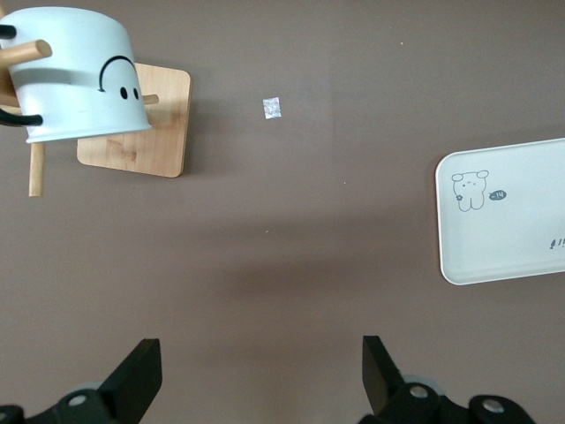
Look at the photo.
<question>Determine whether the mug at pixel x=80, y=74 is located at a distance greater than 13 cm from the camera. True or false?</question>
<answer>True.</answer>
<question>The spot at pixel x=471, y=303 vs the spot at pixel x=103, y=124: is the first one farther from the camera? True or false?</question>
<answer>True.</answer>
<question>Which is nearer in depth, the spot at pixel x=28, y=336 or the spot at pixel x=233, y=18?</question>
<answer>spot at pixel x=233, y=18</answer>
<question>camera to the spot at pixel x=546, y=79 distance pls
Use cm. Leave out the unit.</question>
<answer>51.9</answer>
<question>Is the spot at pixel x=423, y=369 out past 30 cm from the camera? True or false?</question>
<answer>True.</answer>
